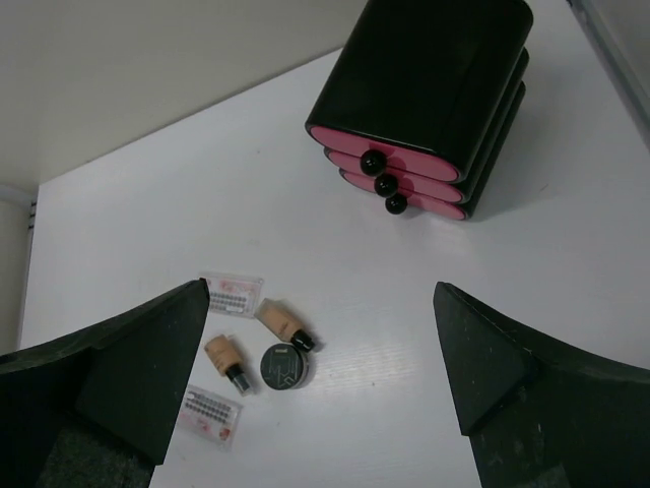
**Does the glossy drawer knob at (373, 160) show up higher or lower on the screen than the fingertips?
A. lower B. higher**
B.

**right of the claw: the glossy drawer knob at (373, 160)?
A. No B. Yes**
B.

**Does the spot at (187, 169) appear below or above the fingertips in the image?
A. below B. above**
B.

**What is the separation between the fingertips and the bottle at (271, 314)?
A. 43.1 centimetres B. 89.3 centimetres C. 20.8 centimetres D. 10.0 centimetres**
A.

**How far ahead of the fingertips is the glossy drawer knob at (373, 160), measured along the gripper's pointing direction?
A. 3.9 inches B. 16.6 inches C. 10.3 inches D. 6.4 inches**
C.

